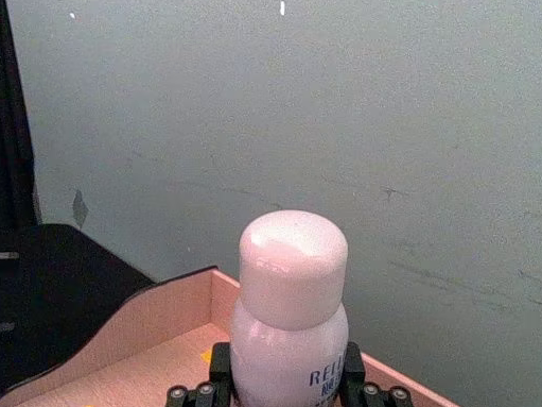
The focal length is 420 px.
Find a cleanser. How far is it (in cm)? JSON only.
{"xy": [289, 323], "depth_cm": 12.3}
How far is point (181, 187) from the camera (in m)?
0.541
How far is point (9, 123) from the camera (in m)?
0.847
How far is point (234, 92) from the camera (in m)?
0.437
